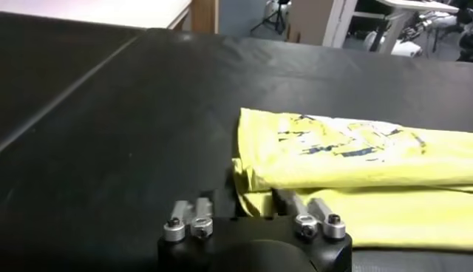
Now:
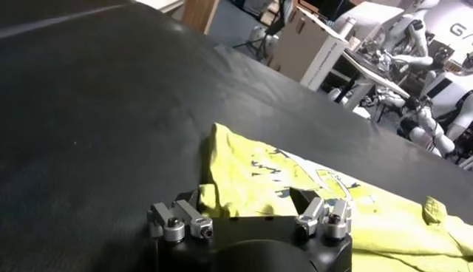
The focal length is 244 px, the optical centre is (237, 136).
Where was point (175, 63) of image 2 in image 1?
[190, 70]
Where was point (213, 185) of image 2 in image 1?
[239, 158]
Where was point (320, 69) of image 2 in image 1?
[340, 21]
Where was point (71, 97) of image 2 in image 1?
[118, 124]
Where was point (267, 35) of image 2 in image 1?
[280, 5]
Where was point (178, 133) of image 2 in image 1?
[204, 126]
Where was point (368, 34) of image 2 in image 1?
out of view
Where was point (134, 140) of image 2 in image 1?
[171, 141]
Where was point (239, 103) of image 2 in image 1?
[253, 84]
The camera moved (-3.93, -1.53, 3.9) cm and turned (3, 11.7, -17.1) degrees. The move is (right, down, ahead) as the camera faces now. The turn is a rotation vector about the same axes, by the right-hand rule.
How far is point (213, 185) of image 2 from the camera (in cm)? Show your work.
In image 1: (239, 158)
Lens distortion: small
Corrected for the turn = (239, 158) rotated by (-3, -11.7, 17.1) degrees = (180, 163)
Shift in x = 180 − 213 = -33 px
Pixels from centre = 180 − 237 = -57 px
Depth = (focal length × move right − pixels from centre × move ahead) ÷ shift = (244 × (-3.93) − (-57) × 3.9) ÷ (-33) = (-958.92 − (-222.3)) ÷ (-33) = -736.62 ÷ (-33) = 22.3 cm
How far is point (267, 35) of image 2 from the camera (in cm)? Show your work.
In image 1: (280, 5)
Lens distortion: small
Corrected for the turn = (280, 5) rotated by (-3, -11.7, 17.1) degrees = (263, 35)
Shift in x = 263 − 267 = -4 px, too small to triangulate
Depth ≈ 341.4 cm
